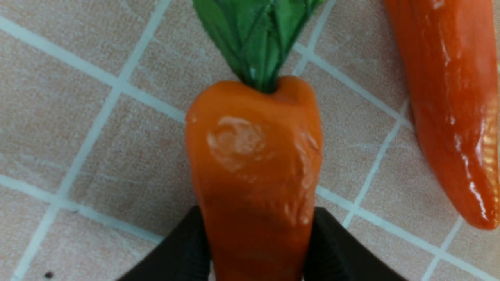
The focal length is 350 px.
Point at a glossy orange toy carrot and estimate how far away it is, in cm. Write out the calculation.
Pixel: (254, 137)
Edge pixels: (185, 140), (322, 140)
Apparent size = 322 − 185 = 137 px
True size ≈ 3.6 cm
Distance = focal length × true size / apparent size = 350 × 3.6 / 137 = 9.2 cm
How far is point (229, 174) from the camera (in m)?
0.088
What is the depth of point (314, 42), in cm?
13.0
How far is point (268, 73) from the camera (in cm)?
10.0
